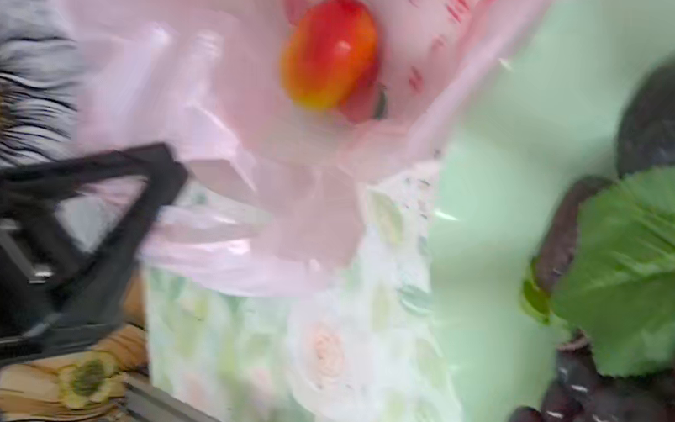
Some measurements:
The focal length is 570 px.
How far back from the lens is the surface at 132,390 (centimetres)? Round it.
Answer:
72
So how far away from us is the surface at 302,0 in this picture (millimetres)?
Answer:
446
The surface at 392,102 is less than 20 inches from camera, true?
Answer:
Yes.
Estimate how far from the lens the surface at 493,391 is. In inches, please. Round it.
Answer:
10
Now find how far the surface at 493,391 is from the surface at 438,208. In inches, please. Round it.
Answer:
3
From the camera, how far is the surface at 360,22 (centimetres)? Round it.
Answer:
36
